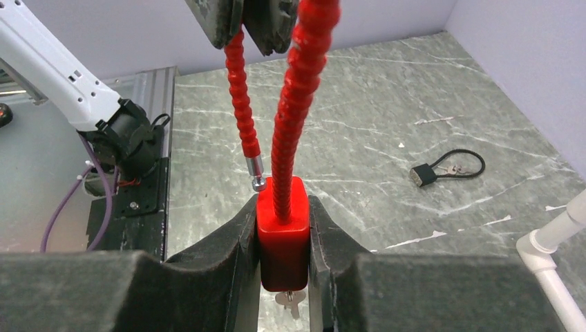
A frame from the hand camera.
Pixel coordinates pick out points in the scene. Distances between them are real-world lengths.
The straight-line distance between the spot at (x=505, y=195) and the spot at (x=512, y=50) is 320 millimeters.
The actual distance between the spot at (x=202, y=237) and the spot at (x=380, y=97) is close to 452 millimeters.
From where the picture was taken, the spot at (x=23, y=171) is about 566 millimeters away.
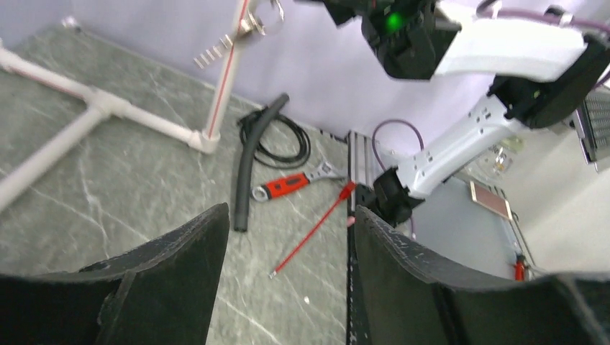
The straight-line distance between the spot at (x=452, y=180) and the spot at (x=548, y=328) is 983 millimeters.
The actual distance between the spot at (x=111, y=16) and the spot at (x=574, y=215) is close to 1854 millimeters.
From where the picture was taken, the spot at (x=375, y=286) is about 104 millimeters away.
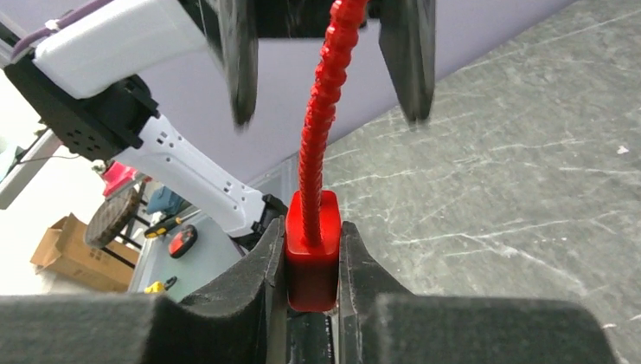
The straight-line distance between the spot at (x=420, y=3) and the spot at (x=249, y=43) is 54 millimeters.
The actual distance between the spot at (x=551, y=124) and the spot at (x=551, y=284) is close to 239 millimeters.
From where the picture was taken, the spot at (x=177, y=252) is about 890 millimeters away.
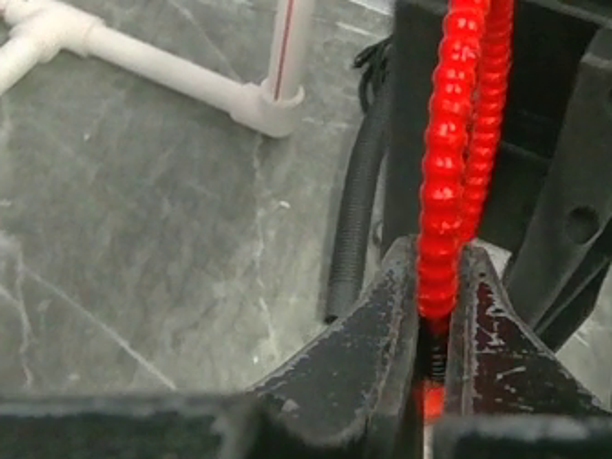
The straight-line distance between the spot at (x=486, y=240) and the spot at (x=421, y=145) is 57 millimeters.
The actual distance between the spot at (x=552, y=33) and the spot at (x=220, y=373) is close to 409 millimeters.
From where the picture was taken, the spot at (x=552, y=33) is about 171 millimeters away.
